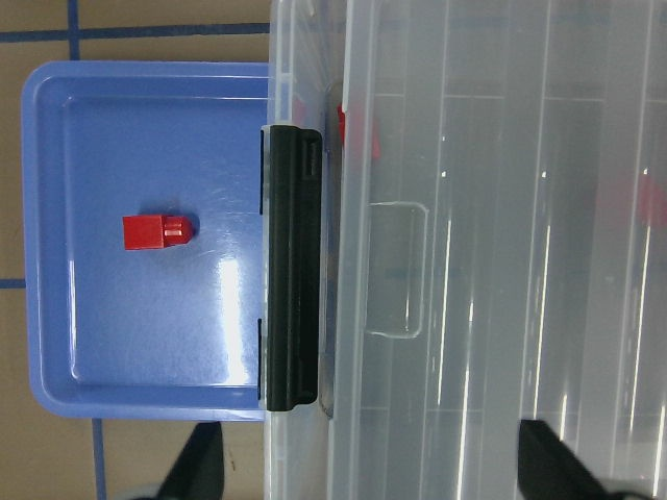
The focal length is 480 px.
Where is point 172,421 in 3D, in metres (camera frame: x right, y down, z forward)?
(-0.168, 0.175, 0.489)

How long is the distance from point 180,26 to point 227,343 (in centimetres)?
31.2

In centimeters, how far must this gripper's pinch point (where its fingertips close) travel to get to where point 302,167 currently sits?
18.3

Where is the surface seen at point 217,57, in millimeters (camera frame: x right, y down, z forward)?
(-116, -185, 465)

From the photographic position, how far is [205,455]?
0.408 feet

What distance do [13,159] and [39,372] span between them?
20.9cm

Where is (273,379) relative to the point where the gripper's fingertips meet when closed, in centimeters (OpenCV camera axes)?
(-5.2, 2.4, 14.4)

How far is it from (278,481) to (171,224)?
25.0 cm

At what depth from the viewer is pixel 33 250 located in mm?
452

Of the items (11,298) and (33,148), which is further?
(11,298)

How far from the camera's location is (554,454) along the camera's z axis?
0.403 ft

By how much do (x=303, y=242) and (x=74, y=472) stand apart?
0.394m

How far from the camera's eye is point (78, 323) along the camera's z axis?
482mm

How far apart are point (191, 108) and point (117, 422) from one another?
1.064 feet

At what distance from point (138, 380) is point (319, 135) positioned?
33.3 cm

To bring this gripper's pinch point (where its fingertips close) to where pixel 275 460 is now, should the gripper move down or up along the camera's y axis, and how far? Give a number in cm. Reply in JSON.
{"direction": "down", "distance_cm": 7.9}

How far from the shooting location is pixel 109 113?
0.466 metres

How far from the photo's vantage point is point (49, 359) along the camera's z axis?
468 millimetres

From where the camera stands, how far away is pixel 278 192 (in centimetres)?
29.7

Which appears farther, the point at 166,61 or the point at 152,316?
the point at 152,316

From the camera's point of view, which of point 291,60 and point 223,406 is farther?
point 223,406

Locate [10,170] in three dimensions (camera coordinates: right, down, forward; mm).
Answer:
(-323, -78, 474)

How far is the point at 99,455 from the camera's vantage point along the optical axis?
19.45 inches

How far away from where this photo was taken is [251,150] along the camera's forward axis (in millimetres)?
467

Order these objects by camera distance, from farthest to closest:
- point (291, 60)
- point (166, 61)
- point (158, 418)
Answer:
1. point (158, 418)
2. point (166, 61)
3. point (291, 60)

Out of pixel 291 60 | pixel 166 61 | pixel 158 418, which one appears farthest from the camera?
pixel 158 418
